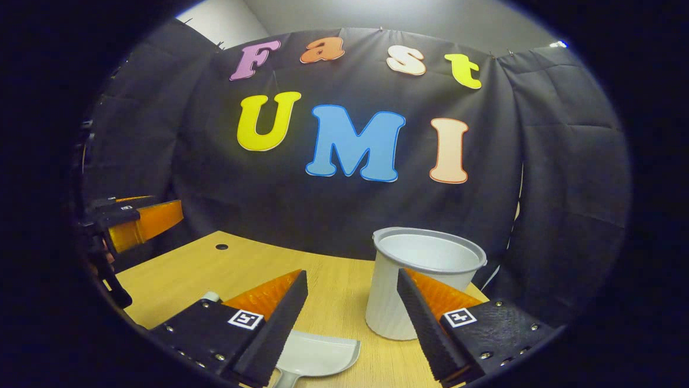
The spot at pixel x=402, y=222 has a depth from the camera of 59.1 centimetres.
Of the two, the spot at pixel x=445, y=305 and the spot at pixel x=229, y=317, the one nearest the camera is the spot at pixel x=229, y=317.
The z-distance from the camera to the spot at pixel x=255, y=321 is 6.0 centimetres.
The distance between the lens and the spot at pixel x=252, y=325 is 5.6 centimetres.
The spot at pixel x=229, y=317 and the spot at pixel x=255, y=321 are 1.3 centimetres apart.
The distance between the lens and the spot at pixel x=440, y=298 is 8.8 centimetres.
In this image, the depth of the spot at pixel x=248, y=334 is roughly 5.0 centimetres.
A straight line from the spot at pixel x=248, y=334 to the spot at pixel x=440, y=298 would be 10.4 centimetres long.
